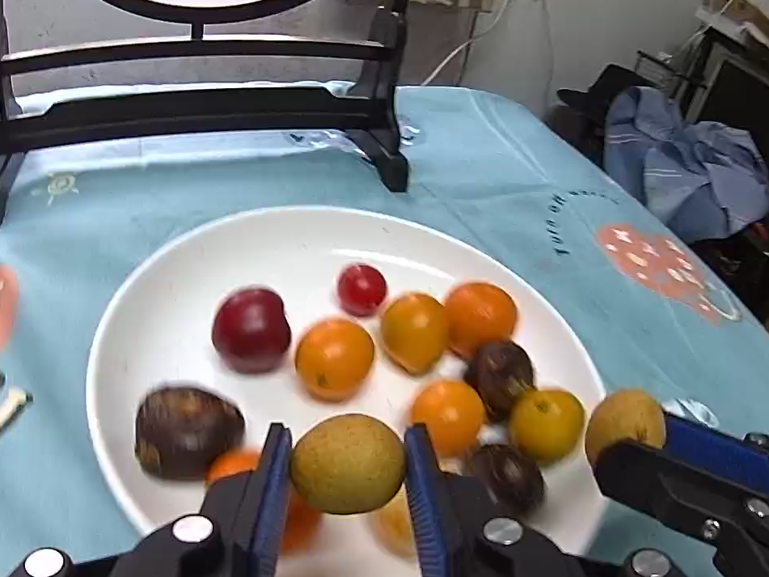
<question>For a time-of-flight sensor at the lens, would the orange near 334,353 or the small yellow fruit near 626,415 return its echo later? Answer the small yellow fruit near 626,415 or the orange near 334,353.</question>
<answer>the orange</answer>
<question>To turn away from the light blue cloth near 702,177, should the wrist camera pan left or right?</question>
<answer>left</answer>
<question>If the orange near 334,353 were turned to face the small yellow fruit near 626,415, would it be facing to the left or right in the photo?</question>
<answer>right</answer>
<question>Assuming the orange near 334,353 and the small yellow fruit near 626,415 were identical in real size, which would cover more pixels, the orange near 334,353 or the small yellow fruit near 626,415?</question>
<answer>the small yellow fruit</answer>
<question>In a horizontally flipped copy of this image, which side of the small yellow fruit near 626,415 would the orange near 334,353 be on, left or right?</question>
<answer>right</answer>
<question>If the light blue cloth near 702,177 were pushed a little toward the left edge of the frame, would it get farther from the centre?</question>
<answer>no</answer>
